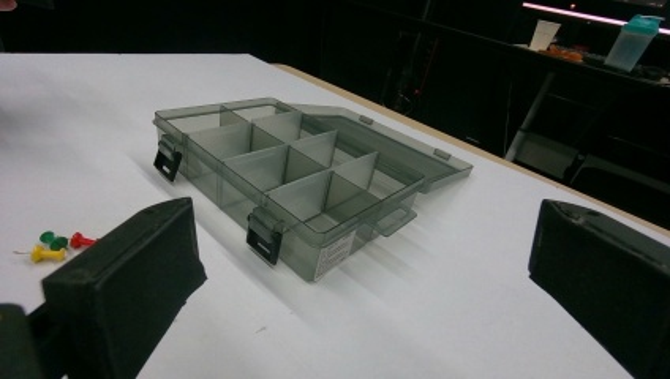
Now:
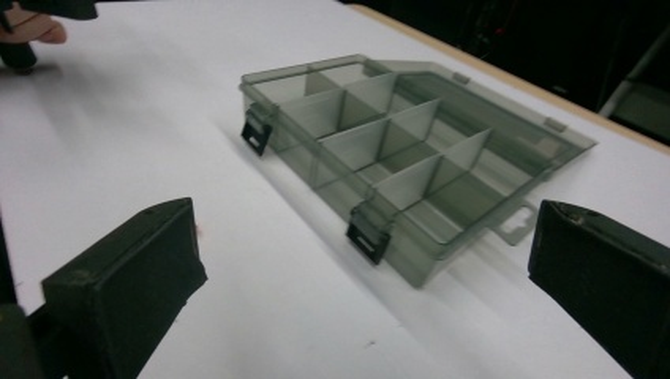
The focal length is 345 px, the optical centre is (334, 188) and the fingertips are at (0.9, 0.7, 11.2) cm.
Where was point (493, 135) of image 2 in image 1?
[385, 159]
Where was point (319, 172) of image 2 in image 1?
[224, 190]
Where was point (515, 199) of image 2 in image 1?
[393, 203]
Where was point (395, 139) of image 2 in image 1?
[298, 163]
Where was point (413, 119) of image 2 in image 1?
[313, 147]
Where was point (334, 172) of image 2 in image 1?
[235, 187]
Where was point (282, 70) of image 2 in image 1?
[195, 108]
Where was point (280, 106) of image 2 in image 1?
[189, 135]
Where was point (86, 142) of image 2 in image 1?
out of view
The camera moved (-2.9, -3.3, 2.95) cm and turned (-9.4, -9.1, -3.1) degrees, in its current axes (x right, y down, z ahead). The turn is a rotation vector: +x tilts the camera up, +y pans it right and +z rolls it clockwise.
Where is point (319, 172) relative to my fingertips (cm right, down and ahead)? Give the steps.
Same point in image 1: (224, 190)
Lens distortion: small
Without the rotation = (224, 190) rotated by (9.4, 9.1, 3.1) degrees = (283, 129)
Shift in y = 129 - 172 = -43 px
Pixels from centre = 129 - 188 = -59 px
Depth = (focal length * move down - pixels from centre * move ahead) / shift = (345 * (-3.3) - (-59) * 2.95) / (-43) = (-1138.5 - (-174.05)) / (-43) = -964.45 / (-43) = 22.4 cm
Right of the camera = (x - centre x) * depth / focal length = (319 - 334) * 22.4 / 345 = -1.0 cm
Down from the camera = (y - centre y) * depth / focal length = (172 - 188) * 22.4 / 345 = -1.0 cm
Offset = (right, down, depth) - fingertips = (-1.0, -1.0, 22.4) - (0.9, 0.7, 11.2) = (-1.9, -1.7, 11.2) cm
Would the fingertips close on that exact spot? no
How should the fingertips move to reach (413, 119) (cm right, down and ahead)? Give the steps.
Same point in image 1: (313, 147)
Lens distortion: small
Without the rotation = (313, 147) rotated by (9.4, 9.1, 3.1) degrees = (372, 88)
Shift in x = 372 - 413 = -41 px
Pixels from centre = 372 - 334 = 38 px
Depth = (focal length * move right - pixels from centre * move ahead) / shift = (345 * (-2.9) - 38 * 2.95) / (-41) = (-1000.5 - 112.1) / (-41) = -1112.6 / (-41) = 27.1 cm
Right of the camera = (x - centre x) * depth / focal length = (413 - 334) * 27.1 / 345 = 6.2 cm
Down from the camera = (y - centre y) * depth / focal length = (119 - 188) * 27.1 / 345 = -5.4 cm
Offset = (right, down, depth) - fingertips = (6.2, -5.4, 27.1) - (0.9, 0.7, 11.2) = (5.3, -6.1, 15.9) cm
Would the fingertips close on that exact spot? no
